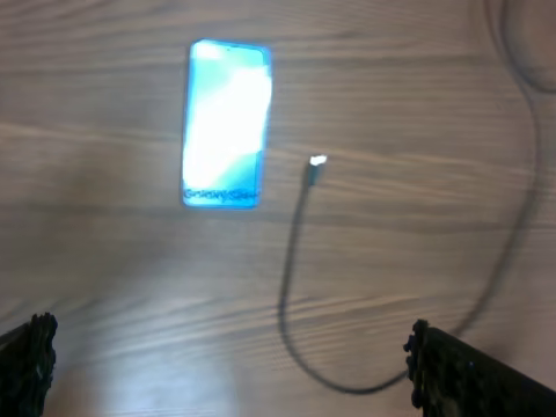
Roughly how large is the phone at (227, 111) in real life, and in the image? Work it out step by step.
True span: about 15.6 cm
Opposite edges: (220, 207), (232, 43)
Span in pixels = sqrt((232 - 220)^2 + (207 - 43)^2) = 164 px
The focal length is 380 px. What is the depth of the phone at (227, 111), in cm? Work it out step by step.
Depth = focal length * true span / span in pixels = 380 * 15.6 / 164 = 36.1 cm
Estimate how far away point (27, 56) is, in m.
0.325
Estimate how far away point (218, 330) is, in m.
0.397
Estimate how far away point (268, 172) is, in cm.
38.6
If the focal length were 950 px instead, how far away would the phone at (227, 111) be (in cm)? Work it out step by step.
Depth = focal length * true span / span in pixels = 950 * 15.6 / 164 = 90.4 cm
